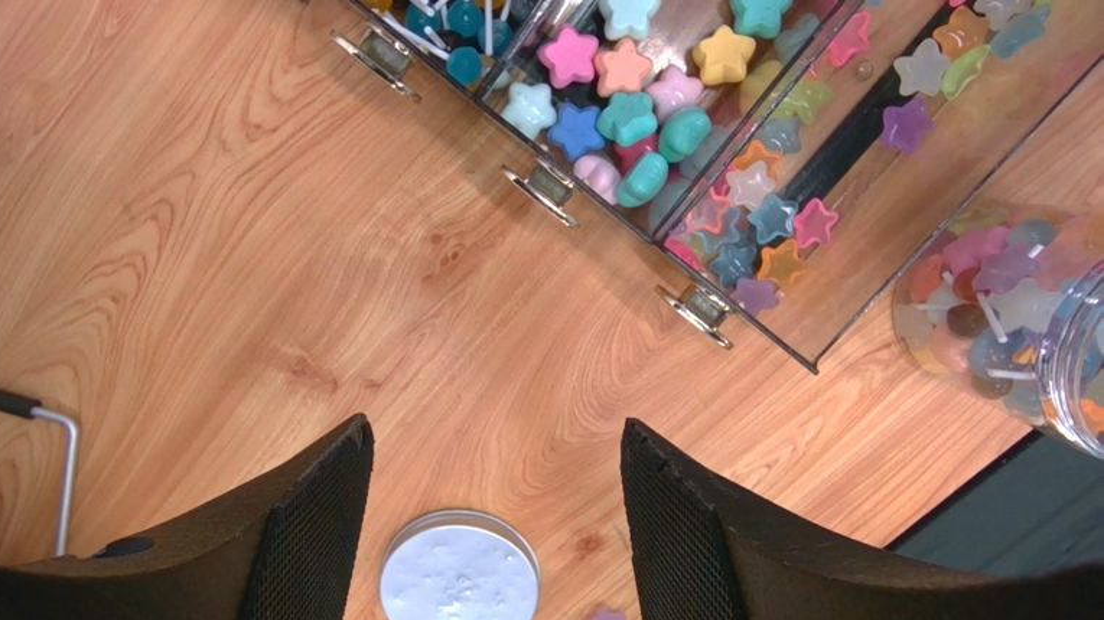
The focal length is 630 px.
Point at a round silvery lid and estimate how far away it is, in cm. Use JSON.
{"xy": [461, 570], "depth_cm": 32.5}
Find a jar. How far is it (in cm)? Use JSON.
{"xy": [999, 291], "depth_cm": 23.8}
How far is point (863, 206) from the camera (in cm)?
27.8
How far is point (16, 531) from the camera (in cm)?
33.7
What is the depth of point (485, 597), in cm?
32.9
